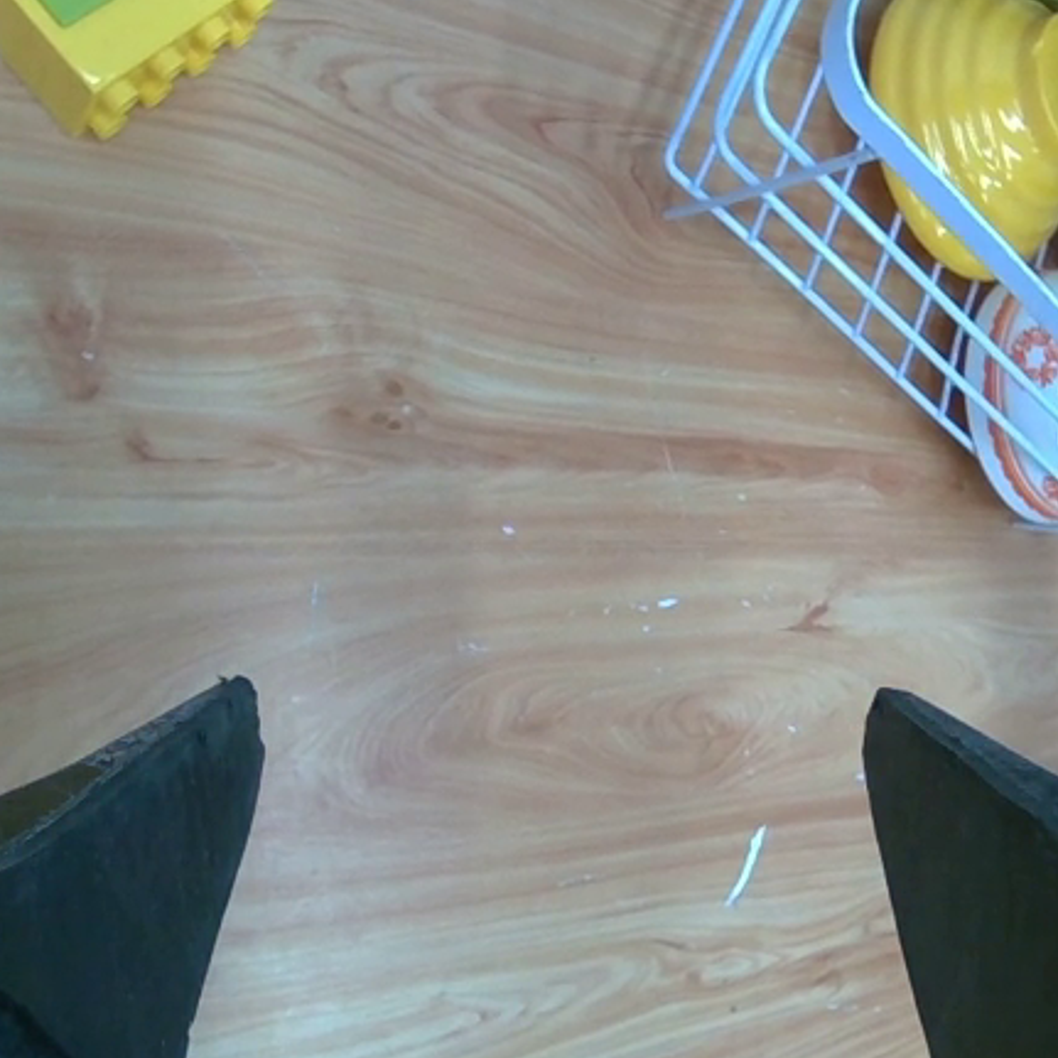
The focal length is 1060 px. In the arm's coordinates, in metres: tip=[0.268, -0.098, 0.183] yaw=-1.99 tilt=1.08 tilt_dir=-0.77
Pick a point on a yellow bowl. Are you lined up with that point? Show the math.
Yellow bowl: pixel (990, 67)
Where the gripper would land if lowered vertically: (227, 682)
Gap right in the image ≈ 0.256 m
Gap up in the image ≈ 0.233 m
Image right, in the arm's axes = (cos(yaw), sin(yaw)) = (cos(-1.99), sin(-1.99)) = (-0.407, -0.913)
Image up, in the arm's axes = (-sin(yaw), cos(yaw)) = (0.913, -0.407)
Move = gap right × image right + gap up × image up = 0.256 × (-0.407, -0.913) + 0.233 × (0.913, -0.407) = (0.109, -0.329) m
New position = tip + move = (0.268, -0.098) + (0.109, -0.329) = (0.377, -0.427) m
Length of the move = √(0.109² + (-0.329)²) = 0.347 m
Lined up (within 0.02 m)? 0.347 ≥ 0.02, so no
